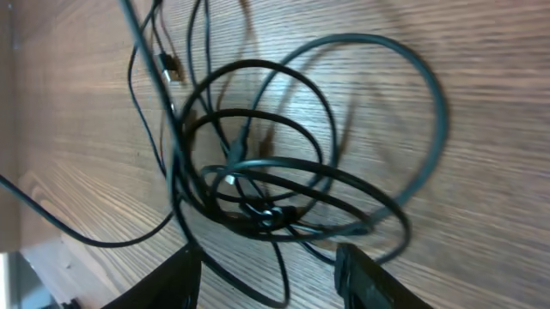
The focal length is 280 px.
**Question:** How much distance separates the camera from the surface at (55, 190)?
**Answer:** Maybe 19.9 inches.

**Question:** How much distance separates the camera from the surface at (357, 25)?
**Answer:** Maybe 6.0 inches.

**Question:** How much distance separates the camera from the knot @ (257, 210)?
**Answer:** Maybe 7.7 inches.

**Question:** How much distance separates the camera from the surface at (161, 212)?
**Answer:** Maybe 11.3 inches.

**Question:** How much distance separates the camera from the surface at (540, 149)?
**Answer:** Maybe 4.4 inches.

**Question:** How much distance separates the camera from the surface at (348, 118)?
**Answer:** Maybe 6.3 inches.

